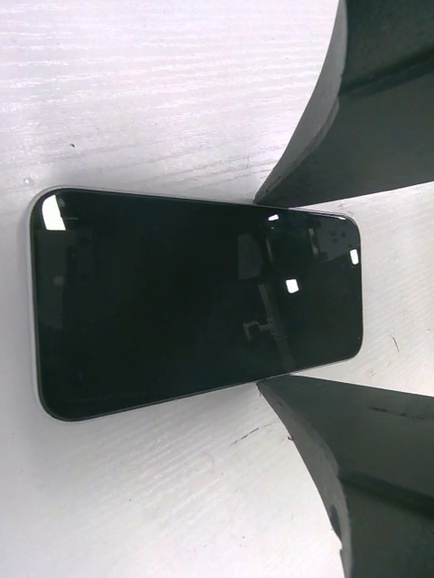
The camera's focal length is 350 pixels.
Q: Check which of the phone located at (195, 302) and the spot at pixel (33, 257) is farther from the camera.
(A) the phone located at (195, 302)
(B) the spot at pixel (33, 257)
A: (A)
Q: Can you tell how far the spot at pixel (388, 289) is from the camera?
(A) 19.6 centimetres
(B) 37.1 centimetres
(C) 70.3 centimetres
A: (A)
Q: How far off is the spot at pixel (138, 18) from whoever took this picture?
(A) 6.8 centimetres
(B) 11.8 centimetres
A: (B)
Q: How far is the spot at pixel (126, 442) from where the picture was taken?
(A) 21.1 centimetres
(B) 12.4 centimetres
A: (B)
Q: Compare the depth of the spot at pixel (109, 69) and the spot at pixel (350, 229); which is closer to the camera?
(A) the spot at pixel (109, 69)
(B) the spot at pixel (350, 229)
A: (A)
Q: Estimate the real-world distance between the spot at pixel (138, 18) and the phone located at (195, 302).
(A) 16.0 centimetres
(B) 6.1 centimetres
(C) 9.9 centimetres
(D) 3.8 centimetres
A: (C)
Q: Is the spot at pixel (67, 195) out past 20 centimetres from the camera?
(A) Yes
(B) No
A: (B)
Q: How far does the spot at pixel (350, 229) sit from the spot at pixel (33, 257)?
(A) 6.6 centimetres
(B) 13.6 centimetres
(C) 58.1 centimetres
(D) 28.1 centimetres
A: (B)
